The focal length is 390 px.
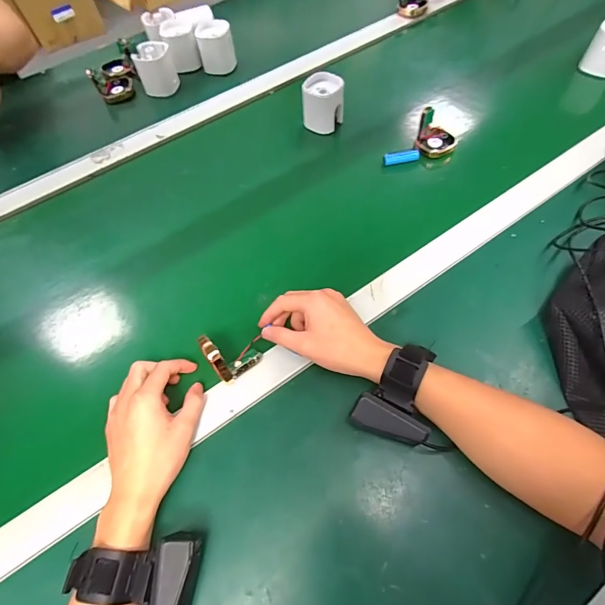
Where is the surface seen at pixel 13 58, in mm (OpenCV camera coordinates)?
(-522, -440, 701)

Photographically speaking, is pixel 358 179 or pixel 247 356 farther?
pixel 358 179

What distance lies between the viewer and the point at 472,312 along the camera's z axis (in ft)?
1.49

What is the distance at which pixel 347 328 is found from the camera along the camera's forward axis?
382mm

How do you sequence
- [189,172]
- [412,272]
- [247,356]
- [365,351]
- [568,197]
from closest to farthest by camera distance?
[365,351] < [247,356] < [412,272] < [568,197] < [189,172]

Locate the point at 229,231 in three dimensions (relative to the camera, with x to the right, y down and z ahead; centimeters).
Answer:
(-10.0, -9.6, 53.0)

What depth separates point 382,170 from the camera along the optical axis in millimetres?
599

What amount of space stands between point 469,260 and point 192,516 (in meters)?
0.41

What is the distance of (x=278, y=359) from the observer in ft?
1.39

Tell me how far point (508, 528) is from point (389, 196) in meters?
0.43

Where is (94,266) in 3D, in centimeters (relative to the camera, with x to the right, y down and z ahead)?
(-28.4, -5.0, 53.2)

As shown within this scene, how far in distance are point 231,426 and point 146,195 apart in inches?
15.03

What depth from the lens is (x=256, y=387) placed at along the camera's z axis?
41.0cm

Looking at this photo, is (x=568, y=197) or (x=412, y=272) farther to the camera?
(x=568, y=197)

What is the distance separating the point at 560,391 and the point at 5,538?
552 mm

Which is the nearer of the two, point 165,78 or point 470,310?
point 470,310

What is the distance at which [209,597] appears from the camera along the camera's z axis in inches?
12.93

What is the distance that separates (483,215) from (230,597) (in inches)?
19.99

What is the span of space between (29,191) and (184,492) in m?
0.51

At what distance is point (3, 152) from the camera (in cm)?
66.1

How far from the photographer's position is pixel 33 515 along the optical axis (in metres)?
0.37

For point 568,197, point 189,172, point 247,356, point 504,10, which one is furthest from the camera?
point 504,10

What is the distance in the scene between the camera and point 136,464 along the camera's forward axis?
0.34m
